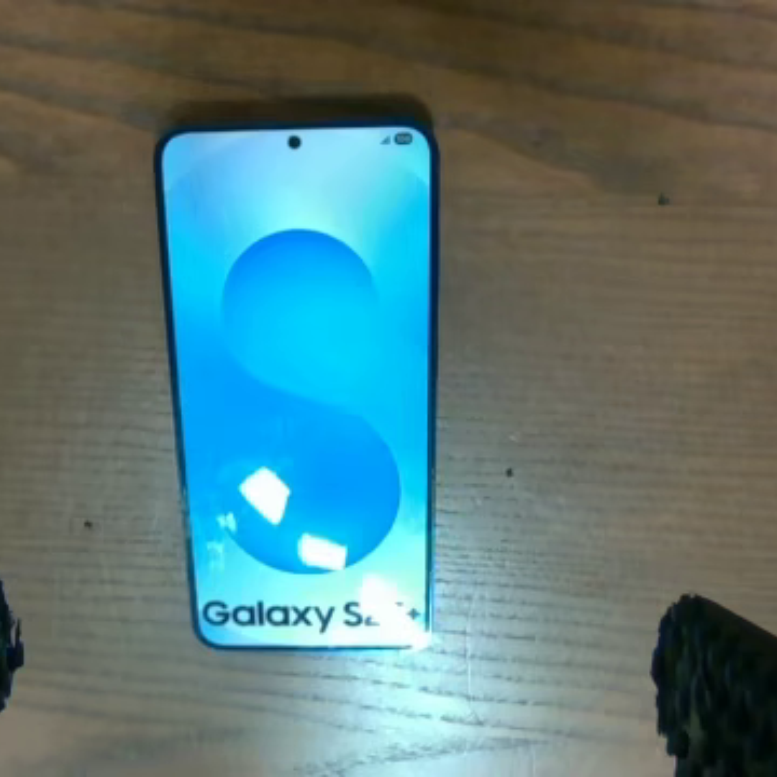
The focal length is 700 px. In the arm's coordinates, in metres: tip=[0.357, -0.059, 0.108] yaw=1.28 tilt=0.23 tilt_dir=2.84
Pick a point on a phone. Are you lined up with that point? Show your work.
Phone: pixel (296, 203)
Going straight down, the gripper lands at: (329, 422)
Offset right in the image: about -0.010 m
Offset up in the image: about 0.060 m
Image right, in the arm's axes = (cos(yaw), sin(yaw)) = (cos(1.28), sin(1.28)) = (0.287, 0.958)
Image up, in the arm's axes = (-sin(yaw), cos(yaw)) = (-0.958, 0.287)
Move = offset right * image right + offset up * image up = -0.010 * (0.287, 0.958) + 0.060 * (-0.958, 0.287) = (-0.060, 0.008) m
New position = tip + move = (0.357, -0.059) + (-0.060, 0.008) = (0.297, -0.051) m
Distance to move = sqrt((-0.060)^2 + 0.008^2) = 0.061 m
Lined up (within 0.02 m)? 0.061 >= 0.02, so no
